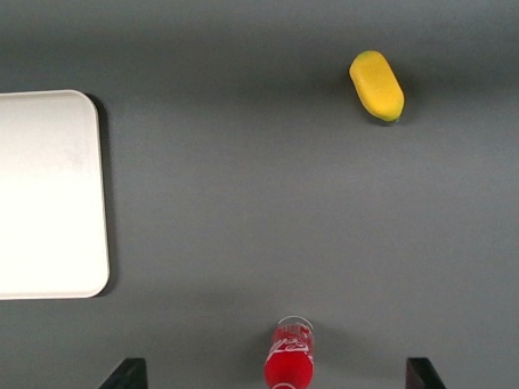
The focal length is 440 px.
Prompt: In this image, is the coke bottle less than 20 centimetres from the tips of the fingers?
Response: No

